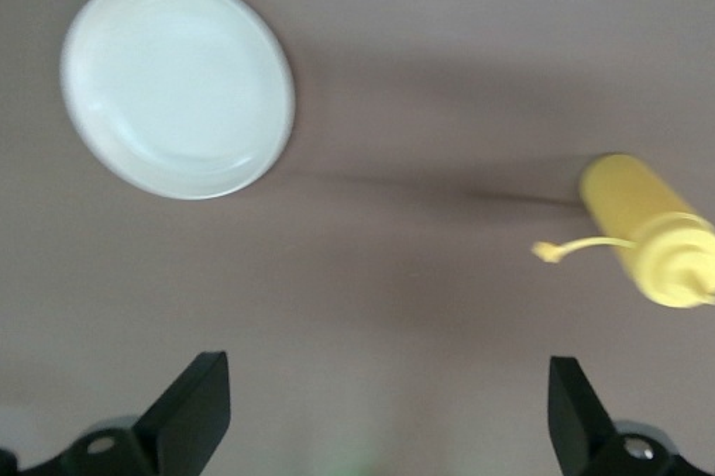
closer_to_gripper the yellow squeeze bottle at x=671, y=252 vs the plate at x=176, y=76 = the yellow squeeze bottle
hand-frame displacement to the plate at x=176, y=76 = 21.5 cm to the left, 10.7 cm up, 34.5 cm forward
